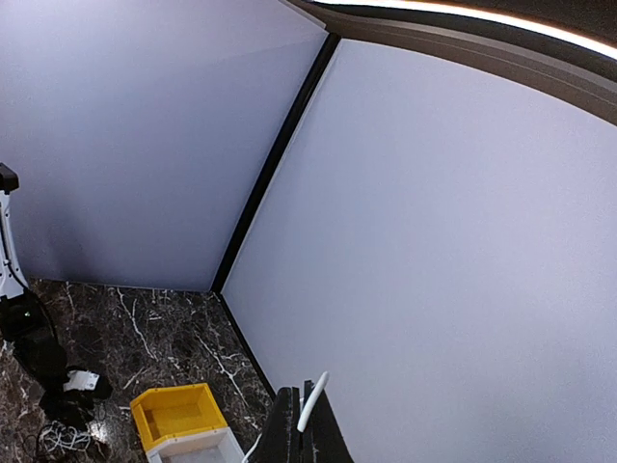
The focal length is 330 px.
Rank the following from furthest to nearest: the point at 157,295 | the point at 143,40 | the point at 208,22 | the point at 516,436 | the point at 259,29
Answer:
1. the point at 157,295
2. the point at 259,29
3. the point at 208,22
4. the point at 143,40
5. the point at 516,436

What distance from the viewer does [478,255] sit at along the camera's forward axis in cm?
51.7

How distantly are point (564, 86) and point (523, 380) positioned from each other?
19.57 inches

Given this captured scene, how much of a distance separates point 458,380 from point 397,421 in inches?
6.34

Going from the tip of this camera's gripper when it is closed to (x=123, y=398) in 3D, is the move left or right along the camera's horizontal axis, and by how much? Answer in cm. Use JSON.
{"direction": "left", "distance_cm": 39.4}

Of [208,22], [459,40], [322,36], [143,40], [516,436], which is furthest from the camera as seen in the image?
[322,36]

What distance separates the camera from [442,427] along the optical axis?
1.639ft

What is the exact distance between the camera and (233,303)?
1090 millimetres

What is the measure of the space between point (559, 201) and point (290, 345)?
0.709 meters

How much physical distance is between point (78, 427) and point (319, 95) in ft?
3.329

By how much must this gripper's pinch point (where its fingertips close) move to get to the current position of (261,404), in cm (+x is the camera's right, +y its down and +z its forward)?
(-10.0, 40.0, 69.2)

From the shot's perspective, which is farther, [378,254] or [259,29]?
[259,29]

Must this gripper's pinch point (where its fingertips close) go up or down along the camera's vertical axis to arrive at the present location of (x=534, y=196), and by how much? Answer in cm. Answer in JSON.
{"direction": "up", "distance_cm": 11.1}

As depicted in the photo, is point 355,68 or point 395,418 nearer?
point 395,418

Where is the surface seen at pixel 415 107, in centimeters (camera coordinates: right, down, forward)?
(25.3, -27.0, 65.3)

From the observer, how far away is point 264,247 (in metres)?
0.994

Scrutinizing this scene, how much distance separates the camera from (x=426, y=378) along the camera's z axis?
0.550 m

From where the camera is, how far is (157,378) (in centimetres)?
70.3

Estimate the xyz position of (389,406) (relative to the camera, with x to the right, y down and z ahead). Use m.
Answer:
(0.185, 0.356, 0.596)

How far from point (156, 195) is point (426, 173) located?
707 millimetres

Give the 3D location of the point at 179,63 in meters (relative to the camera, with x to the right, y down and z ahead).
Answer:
(-0.297, -0.419, 0.711)

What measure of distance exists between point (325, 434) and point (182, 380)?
0.802 metres

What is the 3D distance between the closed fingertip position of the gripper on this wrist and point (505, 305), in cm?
50.9

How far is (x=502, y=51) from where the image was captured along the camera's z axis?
490mm

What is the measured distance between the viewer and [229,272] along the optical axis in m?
1.134

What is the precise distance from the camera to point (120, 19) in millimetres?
571

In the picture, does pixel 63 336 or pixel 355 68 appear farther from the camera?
pixel 355 68
